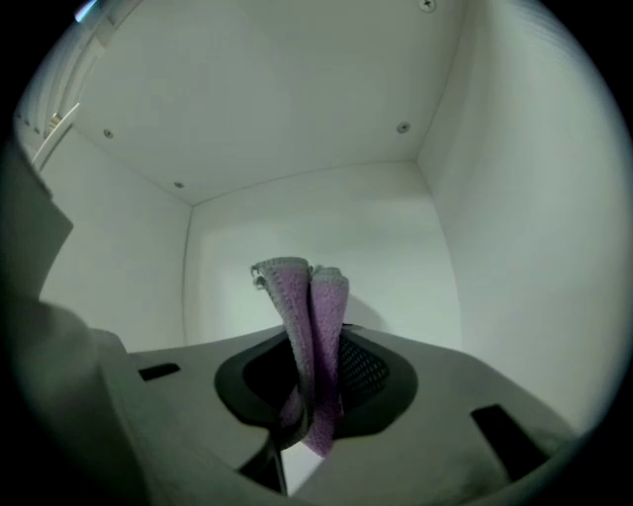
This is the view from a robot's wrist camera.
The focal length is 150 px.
Q1. If I'm looking through this camera, how far away is the spot at pixel x=255, y=154?
Options: 6.3 inches | 13.0 inches
A1. 6.3 inches

Q2. Where along the depth axis is the spot at pixel x=287, y=187, counting from the camera?
Options: 4.8 inches | 7.7 inches | 12.2 inches
A2. 7.7 inches

Q3. Give me the range from the camera to the spot at pixel x=276, y=271.
Options: 6.6 inches | 3.4 inches | 23.9 inches | 12.5 inches
A3. 3.4 inches

Q4. Estimate the distance between the camera and the spot at pixel x=308, y=160.
Options: 7.1 inches | 2.7 inches | 4.4 inches | 1.7 inches
A4. 7.1 inches

Q5. closer to camera: the spot at pixel x=430, y=263 or the spot at pixel x=360, y=342?
Options: the spot at pixel x=360, y=342 | the spot at pixel x=430, y=263
A5. the spot at pixel x=360, y=342

Q6. How far does the spot at pixel x=425, y=261 lie from the point of view of this shot?
Options: 2.8 inches | 5.8 inches
A6. 5.8 inches

Q7. How far apart, point to point, are the spot at pixel x=287, y=187 and the spot at pixel x=360, y=342?
Options: 12.1 inches | 4.9 inches | 7.7 inches | 3.1 inches
A7. 7.7 inches

